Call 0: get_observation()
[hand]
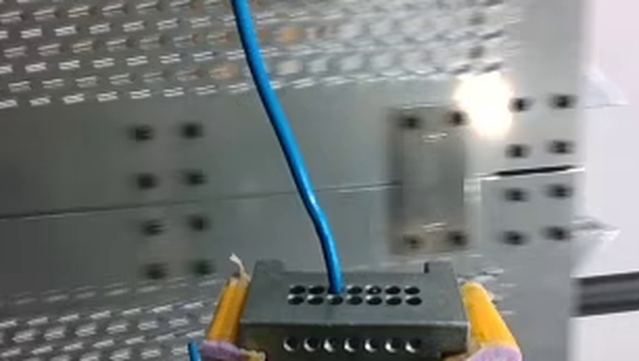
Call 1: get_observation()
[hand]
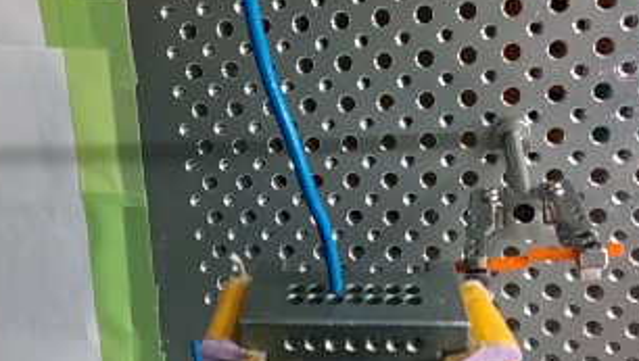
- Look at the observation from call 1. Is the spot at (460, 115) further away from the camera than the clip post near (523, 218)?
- Yes
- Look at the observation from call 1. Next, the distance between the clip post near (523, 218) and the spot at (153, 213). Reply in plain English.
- Looks like 23.3 centimetres.
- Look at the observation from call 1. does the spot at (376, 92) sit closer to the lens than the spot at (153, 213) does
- Yes
